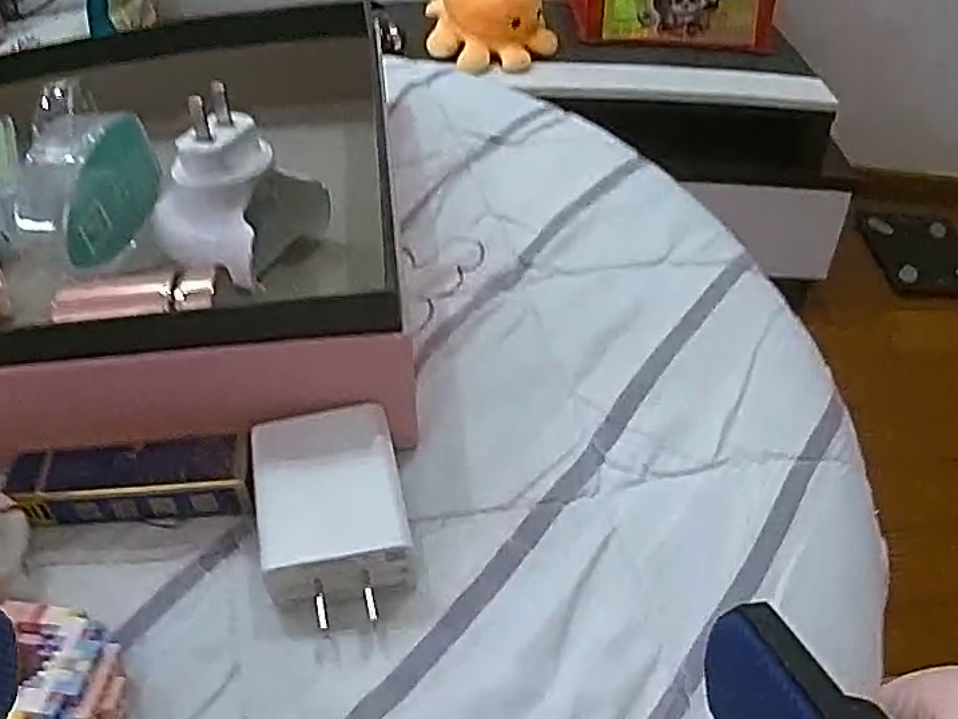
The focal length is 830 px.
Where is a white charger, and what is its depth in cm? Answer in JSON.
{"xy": [328, 505], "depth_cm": 21.2}
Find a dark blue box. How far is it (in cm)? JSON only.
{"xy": [124, 480], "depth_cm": 23.5}
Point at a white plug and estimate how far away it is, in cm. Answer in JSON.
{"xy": [211, 190], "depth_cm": 27.9}
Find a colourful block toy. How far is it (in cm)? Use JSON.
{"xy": [63, 690], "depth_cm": 17.4}
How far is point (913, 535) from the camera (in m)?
0.947
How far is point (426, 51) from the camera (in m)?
1.145
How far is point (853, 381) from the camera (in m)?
1.153
